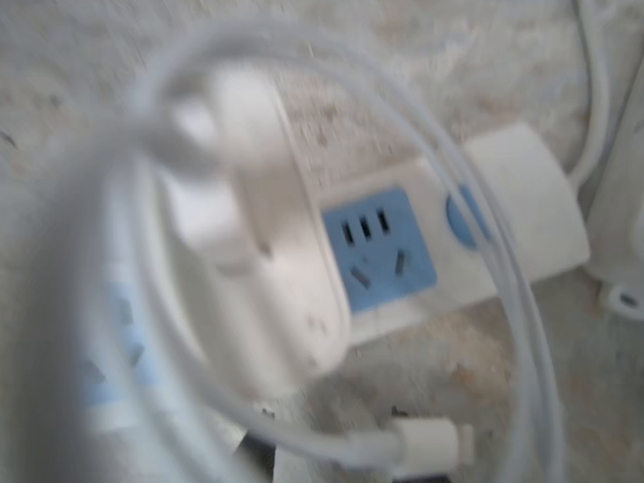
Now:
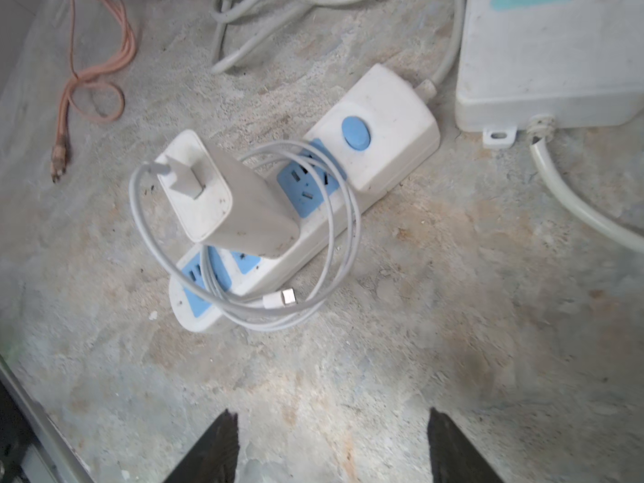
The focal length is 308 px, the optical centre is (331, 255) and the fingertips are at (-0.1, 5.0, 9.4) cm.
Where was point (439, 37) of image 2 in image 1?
[574, 121]
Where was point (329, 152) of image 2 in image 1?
[417, 226]
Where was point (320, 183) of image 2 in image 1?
[388, 268]
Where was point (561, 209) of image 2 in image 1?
out of view
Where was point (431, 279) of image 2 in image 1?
[485, 460]
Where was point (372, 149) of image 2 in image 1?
[488, 257]
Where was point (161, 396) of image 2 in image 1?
out of view
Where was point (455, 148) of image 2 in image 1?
[560, 283]
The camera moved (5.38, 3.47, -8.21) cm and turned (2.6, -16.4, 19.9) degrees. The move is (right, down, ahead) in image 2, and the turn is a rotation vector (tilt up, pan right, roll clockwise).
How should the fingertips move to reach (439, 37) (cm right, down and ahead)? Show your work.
In image 1: (574, 121)
Lens distortion: small
Without the rotation = (574, 121) rotated by (-2.6, 16.4, -19.9) degrees = (664, -13)
Parallax in x = 664 - 439 = 225 px
Pixels from centre = 664 - 331 = 333 px
Depth = (focal length * move right - pixels from centre * move ahead) / parallax = (308 * 5.38 - 333 * (-8.21)) / 225 = (1657.04 - (-2733.93)) / 225 = 4390.97 / 225 = 19.5 cm
Right of the camera: about 6.8 cm
Down from the camera: about -13.0 cm
From the fingertips = (right, down, depth) - fingertips = (6.8, -13.0, 19.5) - (-0.1, 5.0, 9.4) = (6.9, -18.0, 10.1) cm
Would closing now pinch that exact spot? no
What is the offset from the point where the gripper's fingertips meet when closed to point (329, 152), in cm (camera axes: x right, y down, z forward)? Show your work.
In image 1: (417, 226)
Lens distortion: small
Without the rotation = (417, 226) rotated by (-2.6, 16.4, -19.9) degrees = (505, 190)
Parallax in x = 505 - 329 = 176 px
Pixels from centre = 505 - 331 = 174 px
Depth = (focal length * move right - pixels from centre * move ahead) / parallax = (308 * 5.38 - 174 * (-8.21)) / 176 = (1657.04 - (-1428.54)) / 176 = 3085.58 / 176 = 17.5 cm
Right of the camera: about -0.1 cm
Down from the camera: about -5.5 cm
From the fingertips = (right, down, depth) - fingertips = (-0.1, -5.5, 17.5) - (-0.1, 5.0, 9.4) = (0.0, -10.5, 8.1) cm
Would closing now pinch that exact spot? no
